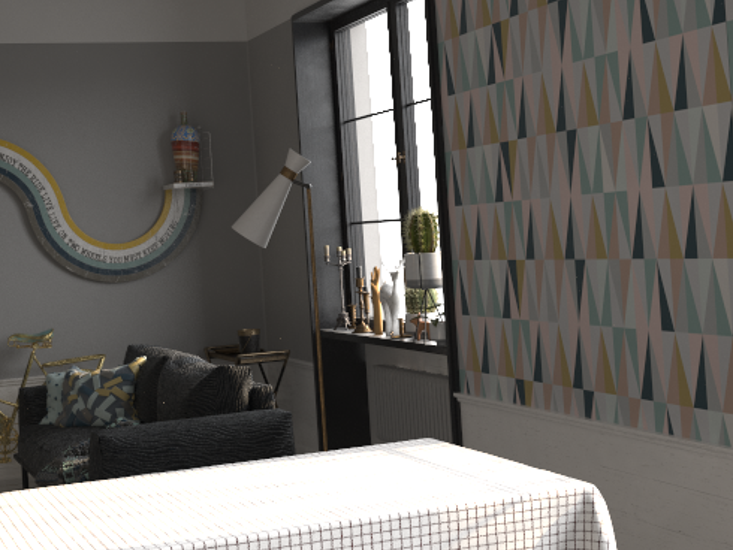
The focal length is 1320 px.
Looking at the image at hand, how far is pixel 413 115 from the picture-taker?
685 centimetres

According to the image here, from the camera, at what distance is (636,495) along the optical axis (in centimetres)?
476

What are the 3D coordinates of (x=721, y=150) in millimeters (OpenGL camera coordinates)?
(1113, 393, -4172)

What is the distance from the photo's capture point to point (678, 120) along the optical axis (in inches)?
172

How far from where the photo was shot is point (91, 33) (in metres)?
8.11

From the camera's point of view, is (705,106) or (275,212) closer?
(705,106)

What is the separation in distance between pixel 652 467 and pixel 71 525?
2.49 metres

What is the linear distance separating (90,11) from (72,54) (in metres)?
0.30

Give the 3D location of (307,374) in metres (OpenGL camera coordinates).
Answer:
(-0.35, -0.59, -7.88)

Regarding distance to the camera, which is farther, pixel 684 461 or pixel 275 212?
pixel 275 212

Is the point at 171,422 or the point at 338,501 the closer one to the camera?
the point at 338,501

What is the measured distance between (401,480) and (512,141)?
2624mm

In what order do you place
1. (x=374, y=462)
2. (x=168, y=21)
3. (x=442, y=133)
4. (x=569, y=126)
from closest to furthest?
(x=374, y=462) < (x=569, y=126) < (x=442, y=133) < (x=168, y=21)

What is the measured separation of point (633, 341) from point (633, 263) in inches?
10.9

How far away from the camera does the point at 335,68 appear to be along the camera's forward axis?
7634 mm

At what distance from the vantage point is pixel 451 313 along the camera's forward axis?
5.99 meters

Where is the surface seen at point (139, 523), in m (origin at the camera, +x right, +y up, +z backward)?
(-0.47, -0.51, -2.73)

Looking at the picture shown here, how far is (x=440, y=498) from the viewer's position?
2807mm

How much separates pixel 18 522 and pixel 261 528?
565mm

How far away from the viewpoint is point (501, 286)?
557cm

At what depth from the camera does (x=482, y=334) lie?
5770 millimetres

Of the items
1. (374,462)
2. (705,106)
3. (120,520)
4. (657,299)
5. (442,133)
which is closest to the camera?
(120,520)

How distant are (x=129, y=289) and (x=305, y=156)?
1.50 metres
